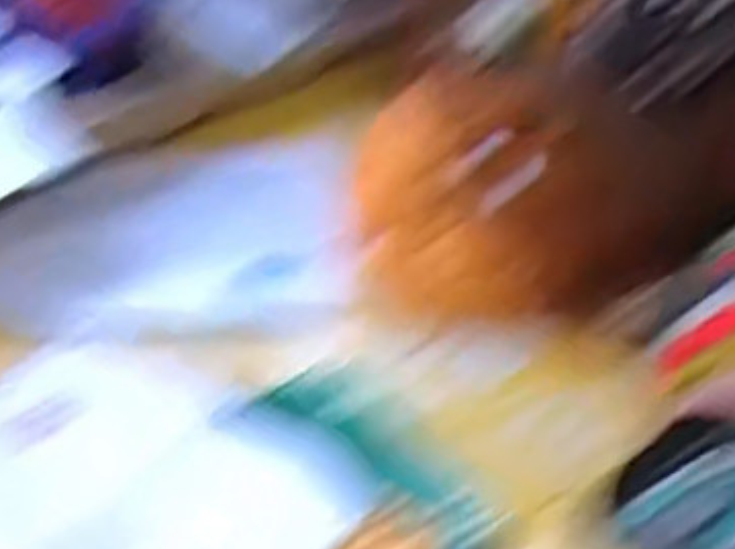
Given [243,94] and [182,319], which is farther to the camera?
[243,94]

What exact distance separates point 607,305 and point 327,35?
14.48 inches

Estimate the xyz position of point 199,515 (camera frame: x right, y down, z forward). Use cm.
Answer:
(-10.6, 15.2, 81.4)

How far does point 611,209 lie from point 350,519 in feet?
0.966

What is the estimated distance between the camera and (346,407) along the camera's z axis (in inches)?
35.88

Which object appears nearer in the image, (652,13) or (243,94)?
(652,13)

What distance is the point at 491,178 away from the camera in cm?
94.3

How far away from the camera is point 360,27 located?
115.9cm

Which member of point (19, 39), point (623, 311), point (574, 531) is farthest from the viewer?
point (19, 39)

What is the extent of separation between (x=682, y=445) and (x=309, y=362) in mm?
286

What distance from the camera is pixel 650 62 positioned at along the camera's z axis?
889 millimetres

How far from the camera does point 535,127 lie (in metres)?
0.931

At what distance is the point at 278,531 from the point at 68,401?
19.2 cm

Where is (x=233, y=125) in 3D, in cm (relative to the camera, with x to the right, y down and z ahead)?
(-11.6, -12.8, 113.6)

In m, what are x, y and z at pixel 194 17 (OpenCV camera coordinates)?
(-0.164, -0.243, 1.253)

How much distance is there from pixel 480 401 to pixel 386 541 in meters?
0.151

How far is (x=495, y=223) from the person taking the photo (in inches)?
37.21

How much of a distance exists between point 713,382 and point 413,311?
0.246 meters

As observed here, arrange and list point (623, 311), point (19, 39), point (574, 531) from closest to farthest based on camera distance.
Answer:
point (574, 531) < point (623, 311) < point (19, 39)

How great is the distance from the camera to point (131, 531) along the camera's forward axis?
80.9 centimetres

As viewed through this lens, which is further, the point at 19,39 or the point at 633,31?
the point at 19,39

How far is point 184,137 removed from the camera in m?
1.115

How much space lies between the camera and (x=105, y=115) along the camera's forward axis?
108.1 cm
